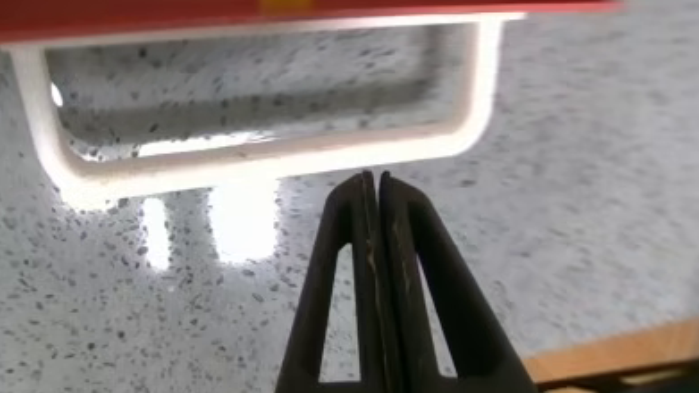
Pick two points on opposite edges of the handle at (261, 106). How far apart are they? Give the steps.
Real size ≈ 15.0 cm
Opposite edges: (30, 125), (493, 88)
Size in the image = sqrt((493 - 30)^2 + (125 - 88)^2) = 464 px
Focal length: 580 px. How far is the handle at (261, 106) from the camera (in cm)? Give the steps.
Depth = focal length * real size / size in the image = 580 * 15.0 / 464 = 18.8 cm
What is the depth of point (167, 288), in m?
0.232
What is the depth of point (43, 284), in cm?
21.5
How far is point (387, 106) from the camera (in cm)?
23.2
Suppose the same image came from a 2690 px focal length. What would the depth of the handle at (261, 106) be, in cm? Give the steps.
Depth = focal length * real size / size in the image = 2690 * 15.0 / 464 = 87.0 cm
